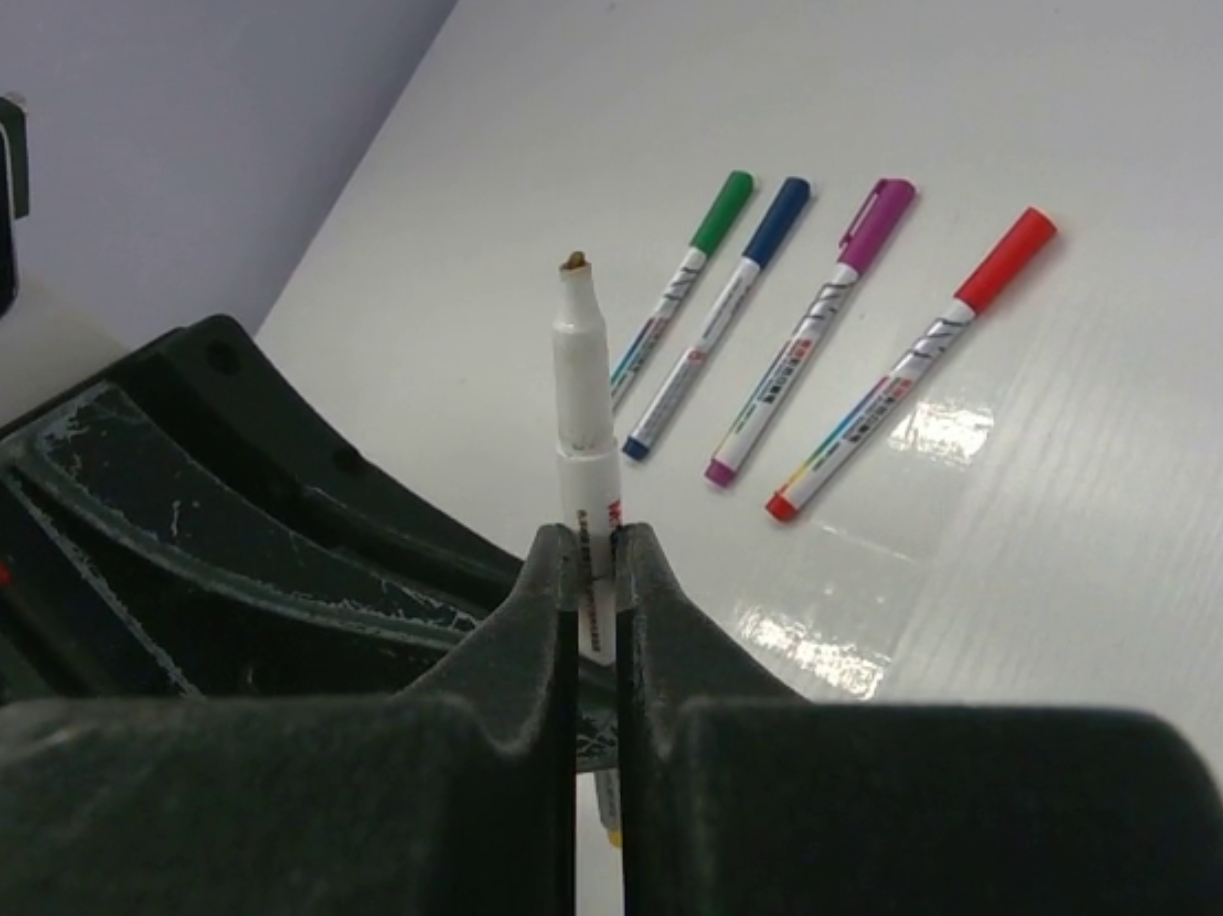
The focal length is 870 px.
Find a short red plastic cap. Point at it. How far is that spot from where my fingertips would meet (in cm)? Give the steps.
Where the fingertips would meet: pixel (599, 543), depth: about 15.0 cm
Short red plastic cap: pixel (1036, 228), depth: about 29.2 cm
Forward = object depth - fingertip depth = 29.2 - 15.0 = 14.2 cm
Right of the fingertips: about 14.7 cm
Down from the fingertips: about -9.1 cm
Total distance = sqrt(forward^2 + right^2 + down^2) = sqrt(14.2^2 + 14.7^2 + (-9.1)^2) = 22.4 cm
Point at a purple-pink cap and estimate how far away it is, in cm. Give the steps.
Pixel: (892, 195)
Opposite edges: (848, 264), (901, 180)
Apparent size = sqrt((901 - 848)^2 + (264 - 180)^2) = 99 px
True size: about 3.9 cm
Distance from the camera = focal length * true size / apparent size = 870 * 3.9 / 99 = 34.3 cm
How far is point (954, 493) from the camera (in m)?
0.280
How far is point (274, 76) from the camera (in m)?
0.691
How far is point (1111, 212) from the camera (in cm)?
28.8
